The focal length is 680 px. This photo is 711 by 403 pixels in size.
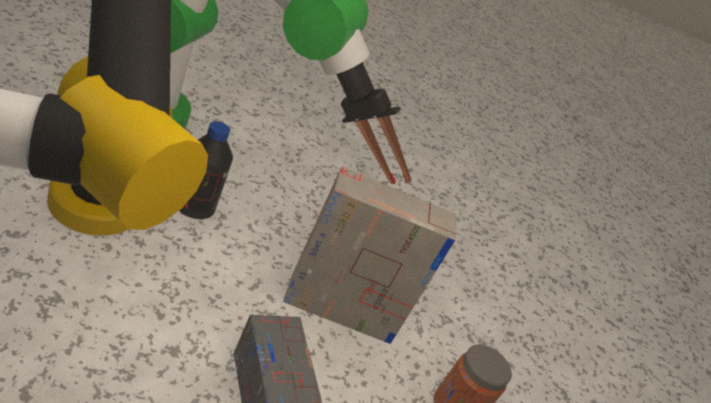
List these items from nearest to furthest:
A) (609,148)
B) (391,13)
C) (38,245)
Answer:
(38,245) → (609,148) → (391,13)

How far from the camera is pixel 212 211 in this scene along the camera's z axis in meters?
1.017

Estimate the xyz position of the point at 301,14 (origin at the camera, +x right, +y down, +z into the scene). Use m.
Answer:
(-0.073, -0.250, 0.911)

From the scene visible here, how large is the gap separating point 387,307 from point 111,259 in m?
0.370

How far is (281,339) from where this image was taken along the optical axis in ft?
2.594

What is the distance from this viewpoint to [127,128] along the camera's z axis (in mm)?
548

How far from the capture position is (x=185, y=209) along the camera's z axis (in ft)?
3.274

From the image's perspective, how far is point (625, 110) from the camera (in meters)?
2.155

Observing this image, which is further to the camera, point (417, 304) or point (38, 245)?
point (417, 304)

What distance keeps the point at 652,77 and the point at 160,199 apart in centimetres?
243.0

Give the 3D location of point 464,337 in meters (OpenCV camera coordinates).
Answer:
(0.165, 0.206, 1.030)

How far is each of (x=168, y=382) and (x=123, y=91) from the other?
14.31 inches

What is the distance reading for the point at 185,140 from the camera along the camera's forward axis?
1.827 feet

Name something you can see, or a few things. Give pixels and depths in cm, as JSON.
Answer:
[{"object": "box", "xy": [370, 256], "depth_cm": 87.7}, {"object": "bottle", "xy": [214, 175], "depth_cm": 96.2}, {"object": "jar", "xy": [475, 378], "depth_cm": 83.6}]

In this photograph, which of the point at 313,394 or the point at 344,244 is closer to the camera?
the point at 313,394

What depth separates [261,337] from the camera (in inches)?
30.79

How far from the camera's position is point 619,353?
114.8 centimetres

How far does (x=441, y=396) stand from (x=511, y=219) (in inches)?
21.93
